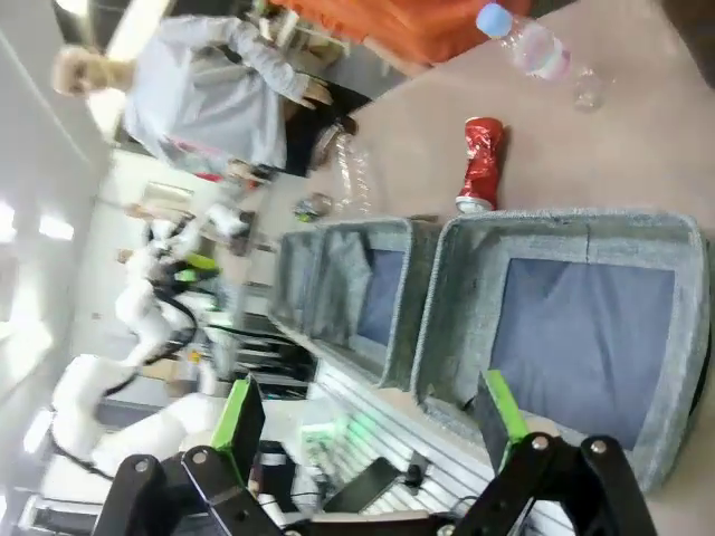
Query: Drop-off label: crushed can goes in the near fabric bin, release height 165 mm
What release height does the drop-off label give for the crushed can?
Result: The label gives a release height of 165 mm.
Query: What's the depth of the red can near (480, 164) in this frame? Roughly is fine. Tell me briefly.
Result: 0.49 m or so.
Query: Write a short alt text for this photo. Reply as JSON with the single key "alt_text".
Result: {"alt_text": "Sideways view from a robot gripper over a table with fabric bins, a crushed drink can and a plastic bottle, with a white robot arm in the background"}
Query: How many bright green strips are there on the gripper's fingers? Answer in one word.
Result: Two
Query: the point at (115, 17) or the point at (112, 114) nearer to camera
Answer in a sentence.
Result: It's the point at (115, 17).
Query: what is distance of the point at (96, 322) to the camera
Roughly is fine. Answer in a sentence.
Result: The point at (96, 322) sits about 4.45 m away.
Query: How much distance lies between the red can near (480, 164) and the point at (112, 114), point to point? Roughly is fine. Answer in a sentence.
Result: My estimate is 5.10 m.
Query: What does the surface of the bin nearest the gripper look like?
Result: It has a mottled grey, woven fabric look with a plain, darker blue-grey panel on the bottom.
